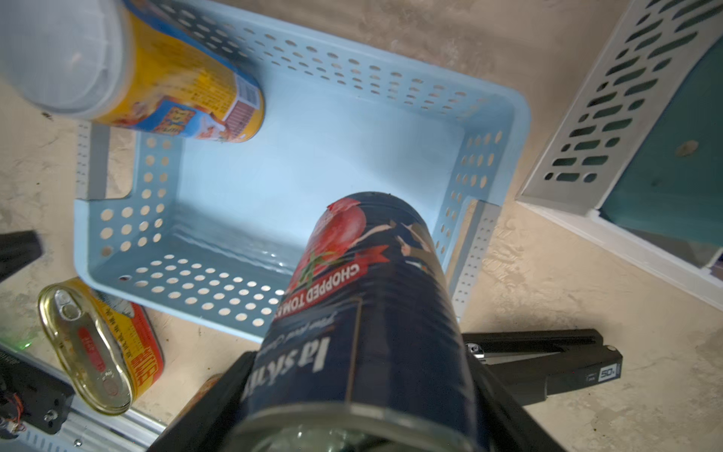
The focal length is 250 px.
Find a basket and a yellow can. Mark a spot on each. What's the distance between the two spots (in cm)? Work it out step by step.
Basket: pixel (377, 121), depth ~ 24.6 cm
Yellow can: pixel (99, 332), depth ~ 26.6 cm
Gap in the image plane ~ 35.3 cm
Depth gap = 26.6 - 24.6 = 2.0 cm
Straight-line distance = sqrt(gap in the image plane**2 + depth gap**2) = sqrt(35.3**2 + 2.0**2) = 35.4 cm
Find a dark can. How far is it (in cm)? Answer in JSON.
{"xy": [360, 379], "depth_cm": 5.4}
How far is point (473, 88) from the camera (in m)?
0.164
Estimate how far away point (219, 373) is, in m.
0.314
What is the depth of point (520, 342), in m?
0.267
